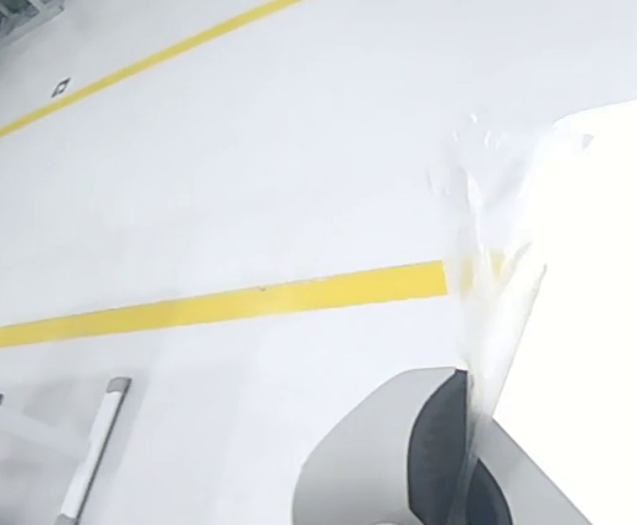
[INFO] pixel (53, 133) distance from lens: 3306 millimetres
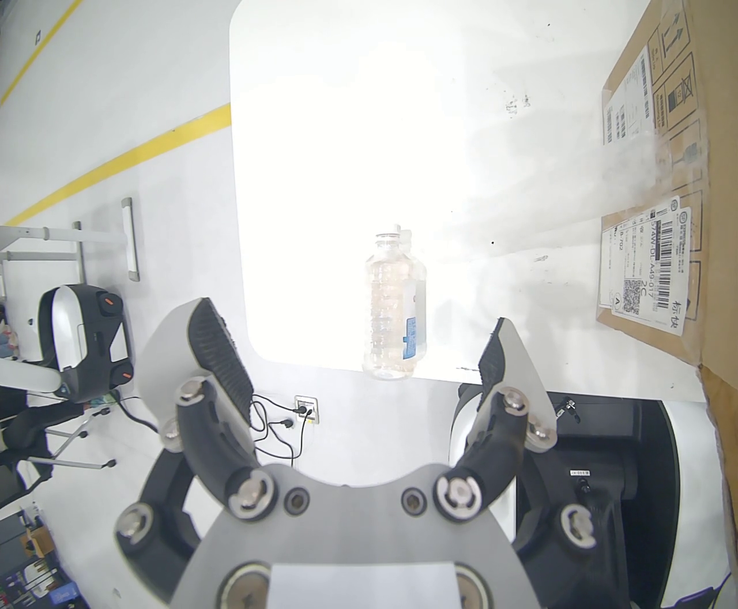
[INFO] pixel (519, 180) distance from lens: 295 millimetres
